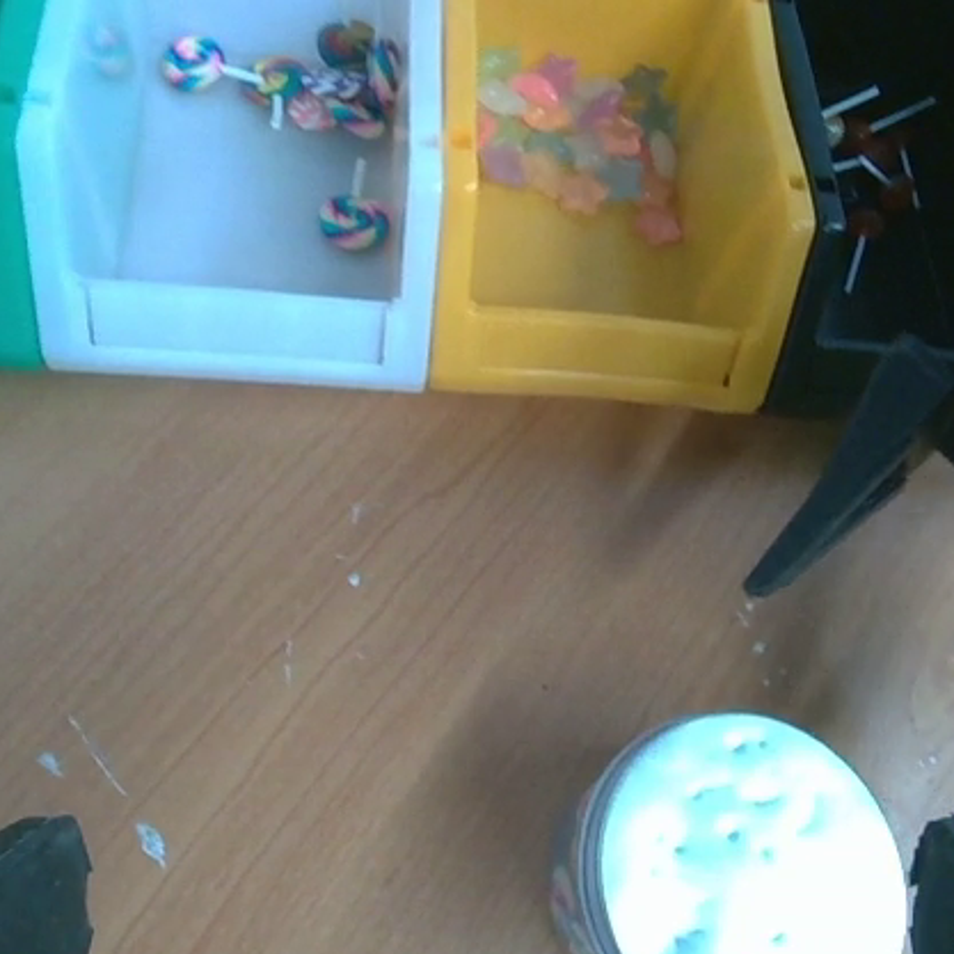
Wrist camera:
Question: If the camera panned right, would the lid's distance from the centre of the view grow?
Answer: No.

Question: Which of the gripper's sides, left or right, faces the lid from the wrist camera's view?
Answer: Right.

